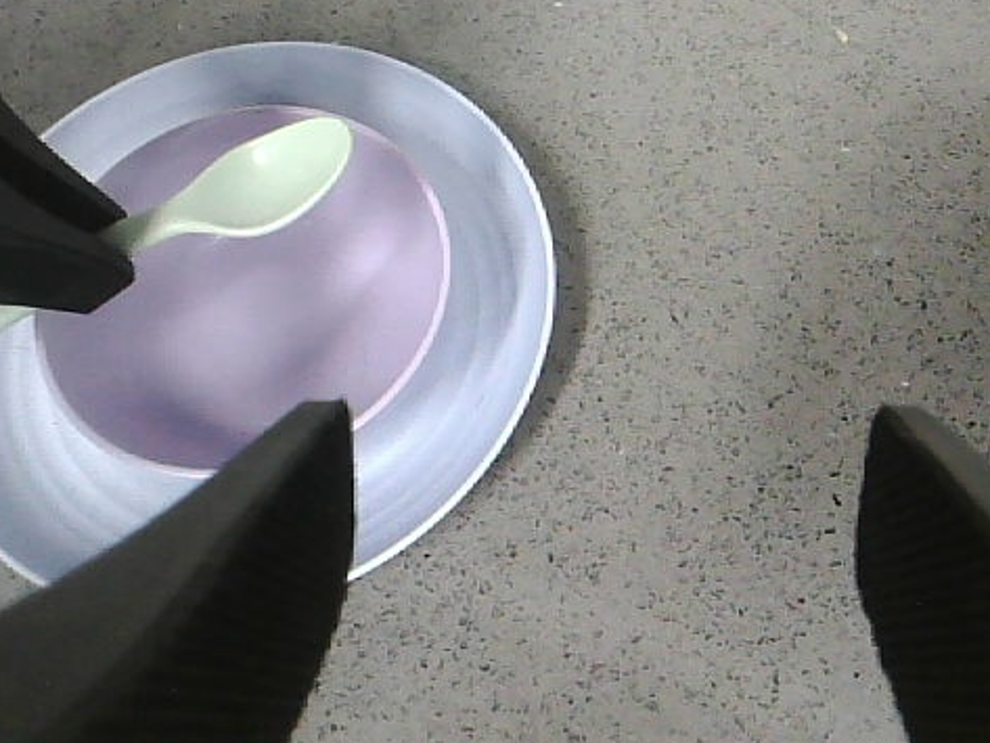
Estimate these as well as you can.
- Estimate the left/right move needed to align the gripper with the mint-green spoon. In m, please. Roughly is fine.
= left 0.10
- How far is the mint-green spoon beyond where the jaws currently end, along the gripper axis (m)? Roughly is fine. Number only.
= 0.20
